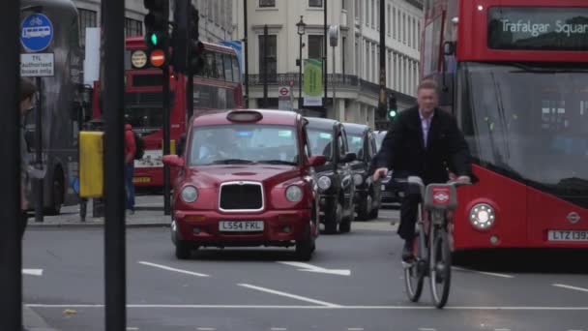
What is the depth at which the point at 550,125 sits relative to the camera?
17641 mm

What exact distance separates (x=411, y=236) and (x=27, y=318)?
3.56 m

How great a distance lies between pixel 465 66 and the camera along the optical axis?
1780 centimetres

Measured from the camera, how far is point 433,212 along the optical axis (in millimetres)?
13633

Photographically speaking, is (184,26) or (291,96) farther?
(291,96)

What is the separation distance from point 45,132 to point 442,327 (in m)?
20.6

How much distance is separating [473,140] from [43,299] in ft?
17.2

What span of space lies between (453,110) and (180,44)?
860 centimetres

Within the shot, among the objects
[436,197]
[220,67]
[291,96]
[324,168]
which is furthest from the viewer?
[291,96]

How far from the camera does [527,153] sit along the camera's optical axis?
17.5 meters

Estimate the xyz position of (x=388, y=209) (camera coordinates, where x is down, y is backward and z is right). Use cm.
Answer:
(106, -4109, 227)

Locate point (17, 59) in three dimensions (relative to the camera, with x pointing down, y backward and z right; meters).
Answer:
(-0.49, -7.85, -1.27)

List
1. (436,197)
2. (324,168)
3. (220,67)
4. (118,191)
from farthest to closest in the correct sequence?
(220,67), (324,168), (436,197), (118,191)

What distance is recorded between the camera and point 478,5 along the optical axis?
58.2ft

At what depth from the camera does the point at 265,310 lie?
44.6 ft

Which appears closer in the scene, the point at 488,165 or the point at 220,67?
the point at 488,165

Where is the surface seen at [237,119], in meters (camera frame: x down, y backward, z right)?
(-0.55, -20.28, -0.67)

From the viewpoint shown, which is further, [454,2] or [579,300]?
[454,2]

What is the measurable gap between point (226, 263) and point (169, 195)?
34.1ft

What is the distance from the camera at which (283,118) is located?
20.5 m

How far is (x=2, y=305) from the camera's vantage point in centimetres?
796

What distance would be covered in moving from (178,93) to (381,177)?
30093 millimetres

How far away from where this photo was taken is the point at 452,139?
1413 centimetres
